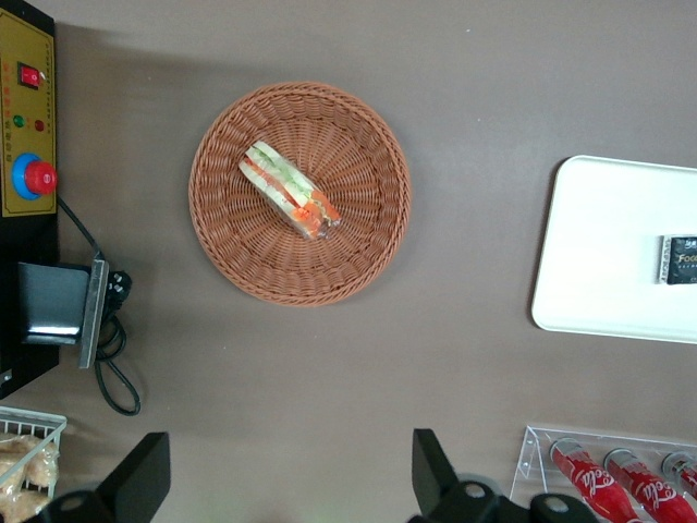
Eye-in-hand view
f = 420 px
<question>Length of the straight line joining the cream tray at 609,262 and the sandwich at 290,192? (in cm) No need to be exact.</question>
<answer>approx 50 cm</answer>
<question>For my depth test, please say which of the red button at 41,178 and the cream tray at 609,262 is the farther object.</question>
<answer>The cream tray is more distant.</answer>
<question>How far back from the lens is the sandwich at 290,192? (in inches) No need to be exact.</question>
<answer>Somewhere near 19 in.</answer>
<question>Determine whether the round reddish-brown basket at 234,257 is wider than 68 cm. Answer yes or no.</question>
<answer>no</answer>
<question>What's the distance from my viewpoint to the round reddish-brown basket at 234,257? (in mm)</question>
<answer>Close to 591 mm.</answer>
